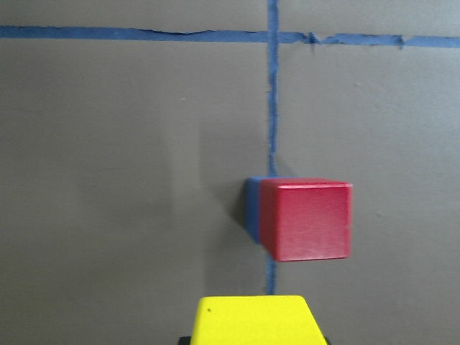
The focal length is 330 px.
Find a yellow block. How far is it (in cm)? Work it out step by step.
Position in the image: (248, 326)
Edges: (195, 320), (314, 320)
Span in pixels = 314 - 195 = 119 px
True span ≈ 5.1 cm
Depth = focal length * true span / span in pixels = 330 * 5.1 / 119 = 14.1 cm
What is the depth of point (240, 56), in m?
0.298
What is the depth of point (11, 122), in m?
0.276
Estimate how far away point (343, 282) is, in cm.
32.4
